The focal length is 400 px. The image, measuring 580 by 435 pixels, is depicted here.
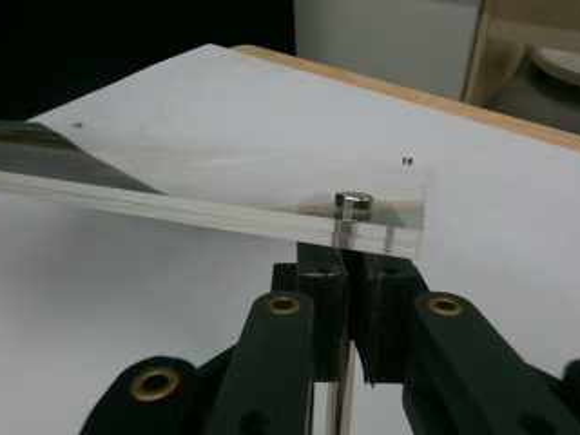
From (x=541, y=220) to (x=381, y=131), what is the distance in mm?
145

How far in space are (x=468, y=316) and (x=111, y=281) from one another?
228mm

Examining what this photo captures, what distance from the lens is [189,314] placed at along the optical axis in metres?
0.222

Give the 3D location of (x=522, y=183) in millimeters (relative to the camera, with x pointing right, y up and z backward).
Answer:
(166, 24, -273)

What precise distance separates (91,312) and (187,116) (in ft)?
0.727

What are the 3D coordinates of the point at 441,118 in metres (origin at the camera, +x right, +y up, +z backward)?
(0.134, 0.088, -0.343)

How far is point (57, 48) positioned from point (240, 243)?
82.3 cm

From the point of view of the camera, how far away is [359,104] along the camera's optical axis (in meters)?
0.375

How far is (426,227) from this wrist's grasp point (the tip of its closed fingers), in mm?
159

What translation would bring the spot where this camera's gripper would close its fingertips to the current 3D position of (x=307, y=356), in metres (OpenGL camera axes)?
(-0.011, -0.014, 0.054)

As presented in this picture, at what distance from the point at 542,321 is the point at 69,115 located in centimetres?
45.1

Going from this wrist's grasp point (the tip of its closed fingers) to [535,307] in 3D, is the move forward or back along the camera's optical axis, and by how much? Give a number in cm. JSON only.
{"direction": "forward", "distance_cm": 9.1}

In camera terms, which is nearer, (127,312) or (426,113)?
(127,312)

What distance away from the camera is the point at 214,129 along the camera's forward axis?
367 mm

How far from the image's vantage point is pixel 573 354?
0.598 ft

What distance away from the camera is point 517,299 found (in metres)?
0.207

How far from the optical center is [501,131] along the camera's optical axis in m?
0.321

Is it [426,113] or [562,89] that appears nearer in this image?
[426,113]

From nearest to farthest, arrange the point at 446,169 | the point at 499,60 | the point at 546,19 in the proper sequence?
1. the point at 446,169
2. the point at 546,19
3. the point at 499,60

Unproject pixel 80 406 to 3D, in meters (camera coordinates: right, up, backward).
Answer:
(-0.099, -0.090, -0.190)

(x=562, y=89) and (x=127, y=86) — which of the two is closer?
(x=127, y=86)

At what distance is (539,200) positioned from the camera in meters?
0.259

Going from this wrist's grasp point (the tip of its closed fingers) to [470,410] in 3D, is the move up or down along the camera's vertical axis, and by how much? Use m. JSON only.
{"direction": "down", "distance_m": 0.018}

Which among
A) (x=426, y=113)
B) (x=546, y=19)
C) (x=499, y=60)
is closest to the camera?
(x=426, y=113)

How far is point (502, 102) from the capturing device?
1.441 metres

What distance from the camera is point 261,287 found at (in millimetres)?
230

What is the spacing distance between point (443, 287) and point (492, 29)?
123.1 cm
